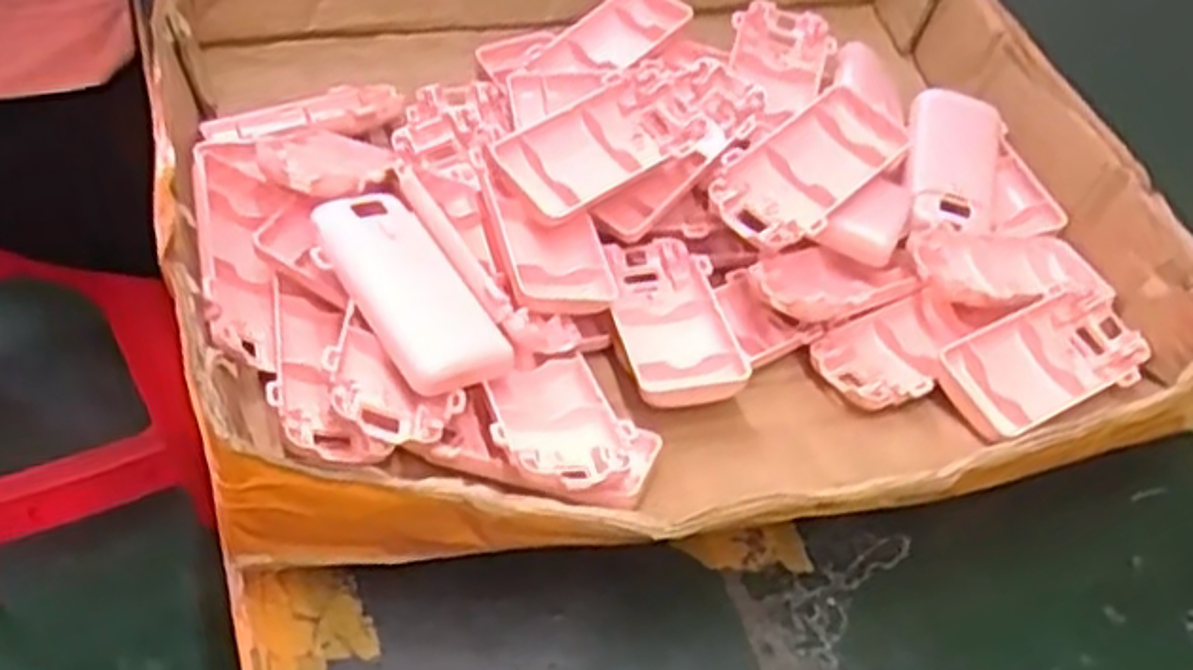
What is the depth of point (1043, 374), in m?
0.466
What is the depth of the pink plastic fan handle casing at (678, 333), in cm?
47.4
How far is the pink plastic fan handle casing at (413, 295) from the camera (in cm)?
42.8
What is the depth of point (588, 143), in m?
0.484
